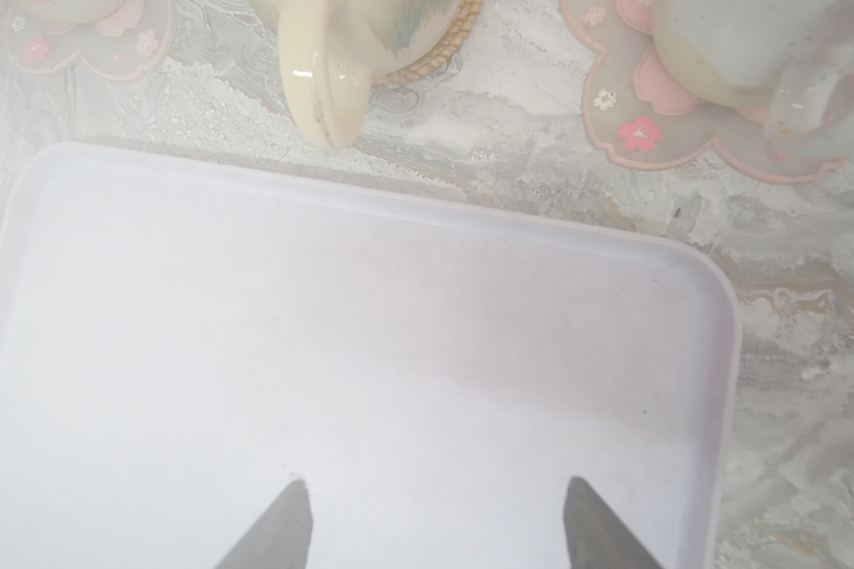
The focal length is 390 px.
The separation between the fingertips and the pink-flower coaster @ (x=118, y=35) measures 30.6 centimeters.
